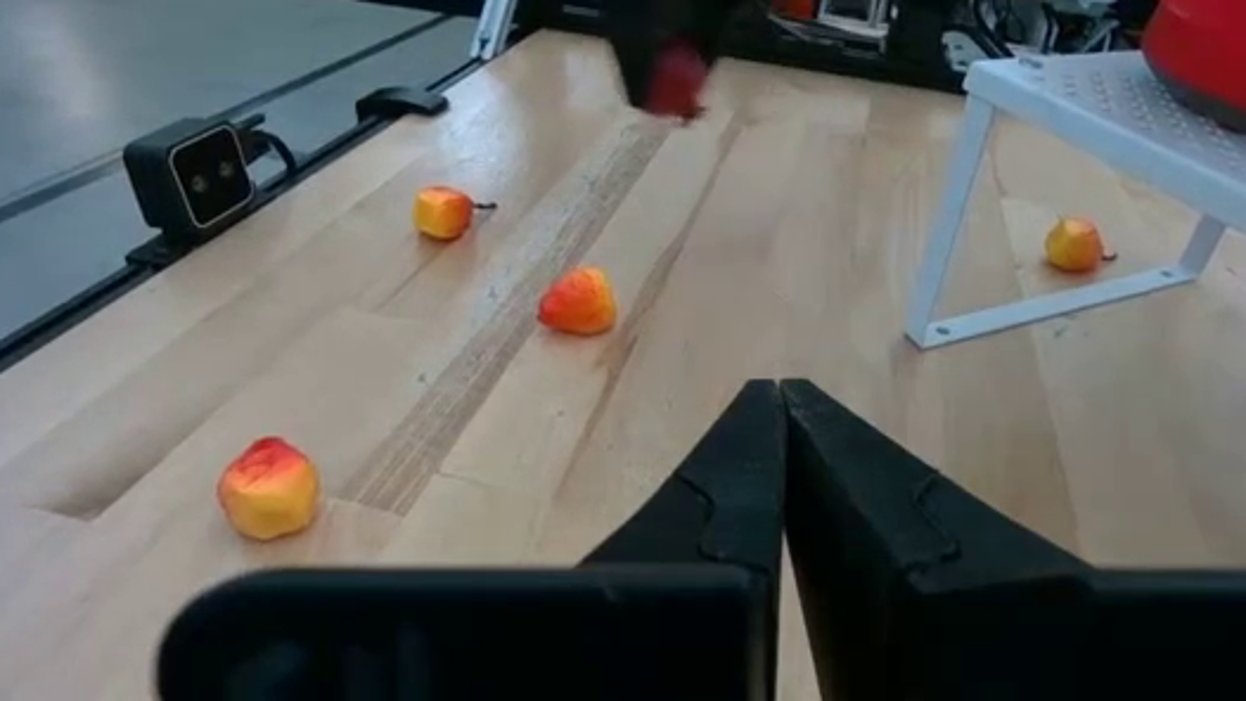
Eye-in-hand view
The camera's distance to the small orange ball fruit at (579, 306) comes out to 0.35 m.
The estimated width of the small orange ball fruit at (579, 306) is 0.03 m.
